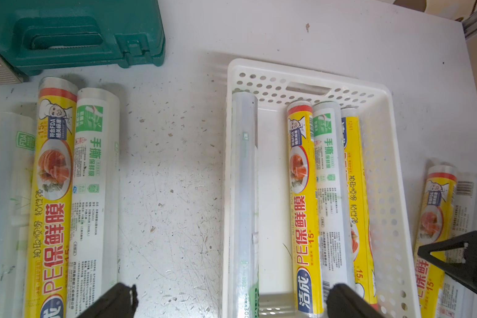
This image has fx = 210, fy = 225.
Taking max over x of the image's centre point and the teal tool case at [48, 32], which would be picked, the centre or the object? the centre
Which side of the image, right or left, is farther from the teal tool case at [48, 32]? right
